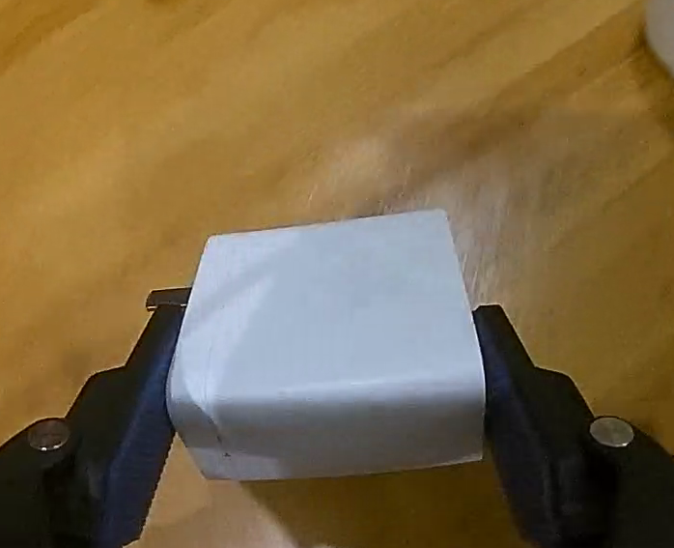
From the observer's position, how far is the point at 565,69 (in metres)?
0.162

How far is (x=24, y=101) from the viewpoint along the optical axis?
19.5cm

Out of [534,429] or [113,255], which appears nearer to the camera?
[534,429]

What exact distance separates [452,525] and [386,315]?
0.243 feet

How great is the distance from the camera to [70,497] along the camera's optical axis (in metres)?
0.069

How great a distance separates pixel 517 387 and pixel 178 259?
11.3cm

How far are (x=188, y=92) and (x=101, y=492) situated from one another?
0.144 m

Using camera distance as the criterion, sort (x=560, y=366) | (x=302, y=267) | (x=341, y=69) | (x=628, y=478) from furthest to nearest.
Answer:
(x=341, y=69) > (x=560, y=366) > (x=302, y=267) > (x=628, y=478)

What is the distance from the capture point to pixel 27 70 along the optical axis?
19.8 centimetres

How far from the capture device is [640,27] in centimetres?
16.0

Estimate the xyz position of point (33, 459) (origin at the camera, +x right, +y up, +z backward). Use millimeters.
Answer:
(-40, -26, -70)

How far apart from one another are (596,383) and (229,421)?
3.85 inches

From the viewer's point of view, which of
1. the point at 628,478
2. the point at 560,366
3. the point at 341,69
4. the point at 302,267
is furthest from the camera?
the point at 341,69

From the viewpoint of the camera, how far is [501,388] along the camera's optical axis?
0.091 meters

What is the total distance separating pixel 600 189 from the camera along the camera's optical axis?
0.505 ft

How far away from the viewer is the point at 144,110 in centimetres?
18.4

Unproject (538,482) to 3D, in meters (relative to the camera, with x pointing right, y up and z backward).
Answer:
(0.026, -0.029, -0.073)

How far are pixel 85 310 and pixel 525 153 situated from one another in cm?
14.0

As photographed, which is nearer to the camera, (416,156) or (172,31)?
(416,156)

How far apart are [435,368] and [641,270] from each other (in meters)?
0.087

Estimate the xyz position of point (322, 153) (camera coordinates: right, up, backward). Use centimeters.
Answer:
(-0.4, 3.5, -17.0)

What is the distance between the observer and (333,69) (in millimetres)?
175

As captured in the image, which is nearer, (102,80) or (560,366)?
(560,366)
